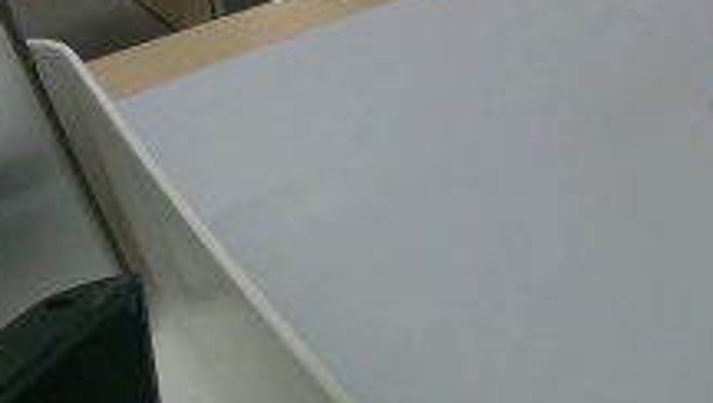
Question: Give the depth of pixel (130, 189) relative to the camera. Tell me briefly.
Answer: Somewhere near 231 mm.

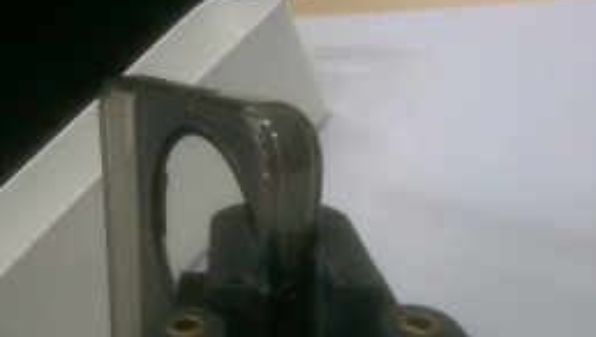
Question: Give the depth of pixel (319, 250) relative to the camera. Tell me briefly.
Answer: Somewhere near 83 mm.

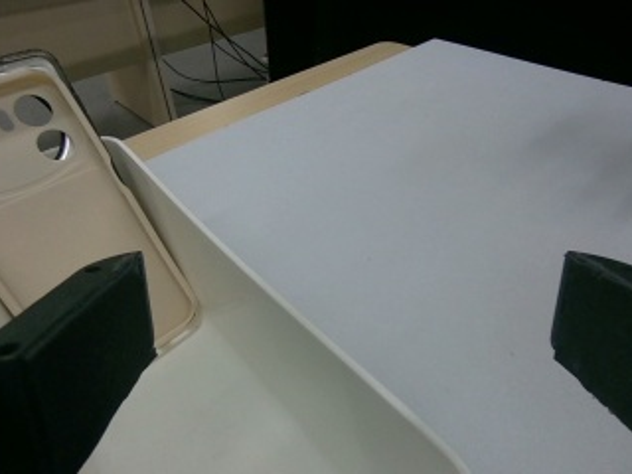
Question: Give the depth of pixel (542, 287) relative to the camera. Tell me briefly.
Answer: Somewhere near 289 mm.

